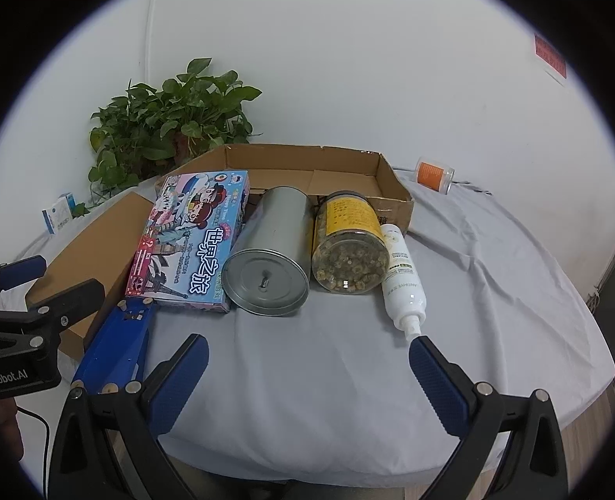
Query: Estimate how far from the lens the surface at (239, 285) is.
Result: Roughly 22.2 cm
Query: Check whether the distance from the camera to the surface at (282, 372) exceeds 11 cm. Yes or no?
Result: Yes
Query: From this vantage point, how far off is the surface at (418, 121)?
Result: Roughly 71.8 cm
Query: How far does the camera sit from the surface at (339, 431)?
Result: Roughly 14.3 cm
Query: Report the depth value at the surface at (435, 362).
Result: Roughly 7.7 cm
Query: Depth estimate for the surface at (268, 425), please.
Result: Roughly 14.5 cm
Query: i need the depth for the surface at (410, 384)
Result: Roughly 17.4 cm
